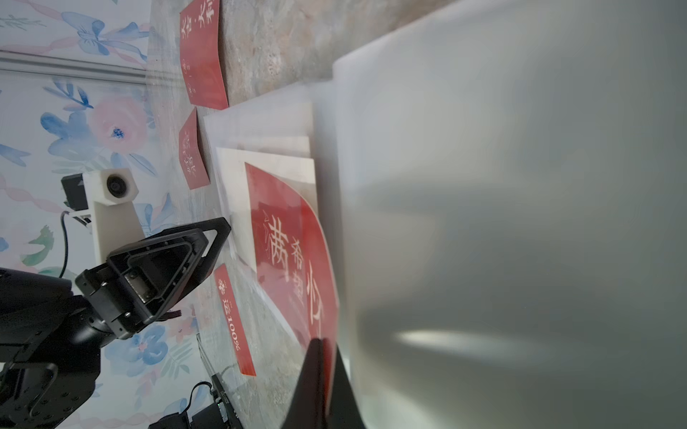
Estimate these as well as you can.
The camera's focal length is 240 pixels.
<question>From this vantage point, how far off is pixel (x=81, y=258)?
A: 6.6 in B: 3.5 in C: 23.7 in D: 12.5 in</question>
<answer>C</answer>
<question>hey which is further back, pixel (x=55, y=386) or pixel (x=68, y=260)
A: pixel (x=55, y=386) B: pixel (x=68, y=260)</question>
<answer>B</answer>
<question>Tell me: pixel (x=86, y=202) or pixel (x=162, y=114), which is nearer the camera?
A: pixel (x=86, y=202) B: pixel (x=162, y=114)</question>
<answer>A</answer>
